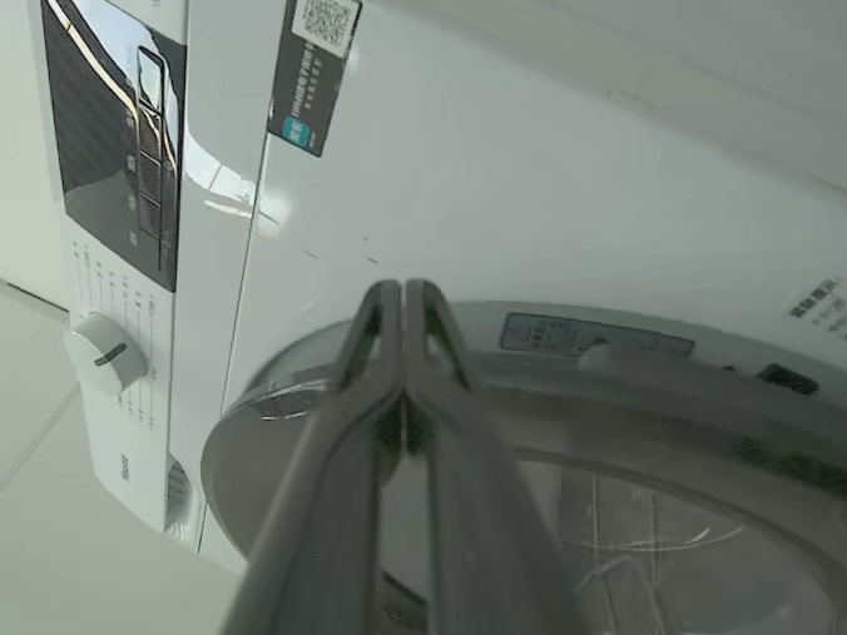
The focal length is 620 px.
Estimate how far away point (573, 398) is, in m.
0.23
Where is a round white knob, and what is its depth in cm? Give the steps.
Location: (108, 362)
Edge pixels: (78, 323), (126, 387)
Apparent size = sqrt((126 - 78)**2 + (387 - 323)**2) = 80 px
Real size ~ 5.2 cm
Depth = focal length * real size / apparent size = 620 * 5.2 / 80 = 40.3 cm
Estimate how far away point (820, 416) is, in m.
0.22
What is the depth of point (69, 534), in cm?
122.4
